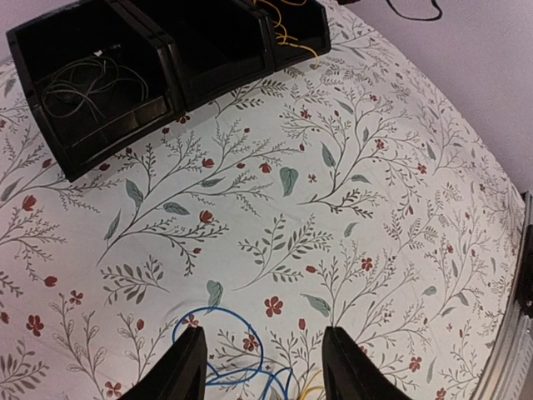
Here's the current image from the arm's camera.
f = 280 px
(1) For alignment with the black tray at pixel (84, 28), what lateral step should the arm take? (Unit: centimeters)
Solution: left 20.0 centimetres
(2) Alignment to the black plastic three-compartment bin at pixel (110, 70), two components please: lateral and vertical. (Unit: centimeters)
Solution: left 17.5 centimetres, up 10.0 centimetres
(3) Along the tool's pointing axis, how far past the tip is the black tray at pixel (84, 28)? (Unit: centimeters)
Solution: 22.8 centimetres
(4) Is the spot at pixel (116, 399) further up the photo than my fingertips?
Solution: no
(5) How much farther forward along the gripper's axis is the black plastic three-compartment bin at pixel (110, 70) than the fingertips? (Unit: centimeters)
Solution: 24.0 centimetres
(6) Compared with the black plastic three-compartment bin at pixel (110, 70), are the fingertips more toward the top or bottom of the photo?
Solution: bottom
